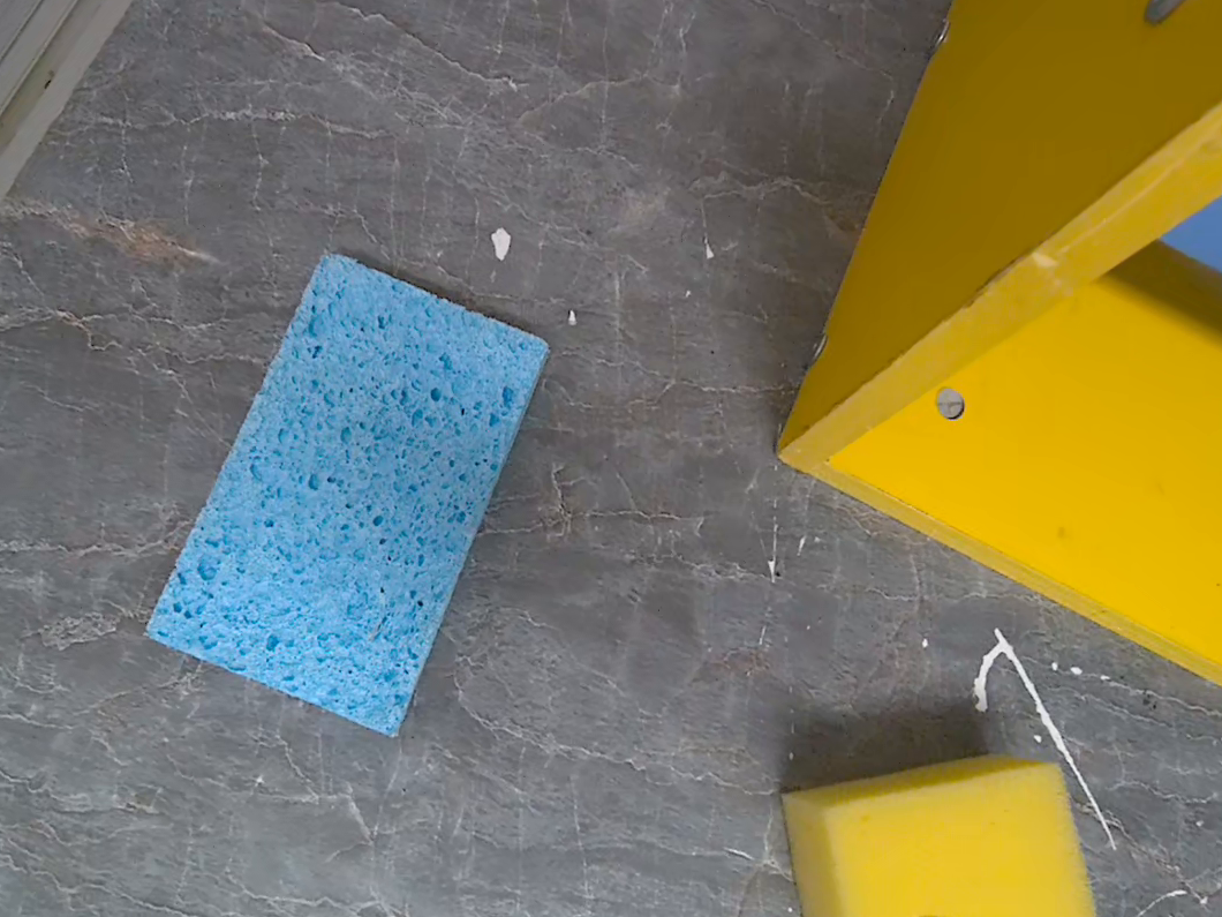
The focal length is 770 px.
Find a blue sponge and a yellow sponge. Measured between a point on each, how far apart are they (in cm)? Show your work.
Blue sponge: pixel (319, 565), depth ~ 22.3 cm
Yellow sponge: pixel (949, 840), depth ~ 20.6 cm
Offset across the image ~ 18.5 cm
Depth offset = 22.3 - 20.6 = 1.7 cm
Distance = sqrt(offset across the image**2 + depth offset**2) = sqrt(18.5**2 + 1.7**2) = 18.6 cm
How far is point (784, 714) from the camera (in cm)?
23.9
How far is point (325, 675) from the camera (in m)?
0.217
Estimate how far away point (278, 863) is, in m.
0.219
